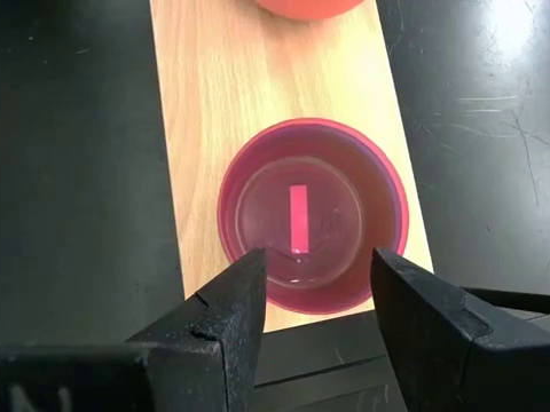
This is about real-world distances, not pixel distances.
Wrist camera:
distance between the spot at pixel (338, 47) and the spot at pixel (209, 276):
220 millimeters
how much farther the spot at pixel (338, 47) is than the spot at pixel (209, 276):
51 millimeters
distance camera to the spot at pixel (124, 147):
318 millimeters
direct distance the spot at pixel (170, 134)–the spot at pixel (385, 366):
265 millimeters
the spot at pixel (385, 366) depth:
324 millimeters
true distance the spot at pixel (179, 139) to the spot at pixel (124, 147):
64 millimeters
depth of the spot at pixel (179, 139):
284 millimeters
viewer distance to the spot at pixel (170, 134):
284 millimeters
